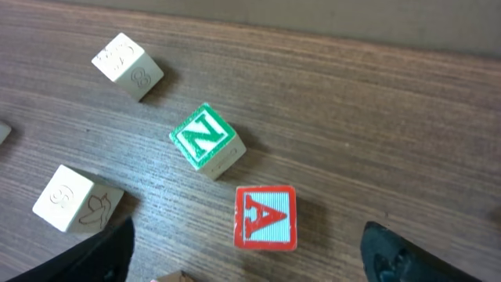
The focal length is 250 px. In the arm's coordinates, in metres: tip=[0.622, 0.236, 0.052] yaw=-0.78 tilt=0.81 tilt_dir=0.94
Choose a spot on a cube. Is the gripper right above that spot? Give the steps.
Cube: pixel (266, 217)
Going straight down, the gripper lands at: (256, 234)
Gap right in the image: about 0.005 m
Gap up in the image: about 0.008 m
Image right, in the arm's axes = (cos(yaw), sin(yaw)) = (cos(-0.78), sin(-0.78)) = (0.711, -0.703)
Image up, in the arm's axes = (-sin(yaw), cos(yaw)) = (0.703, 0.711)
Move = gap right * image right + gap up * image up = 0.005 * (0.711, -0.703) + 0.008 * (0.703, 0.711) = (0.009, 0.002) m
Goal = tip + move = (0.622, 0.236) + (0.009, 0.002) = (0.631, 0.238) m
Length of the move = sqrt(0.009^2 + 0.002^2) = 0.009 m
Lined up (within 0.02 m)? 0.009 < 0.02, so yes
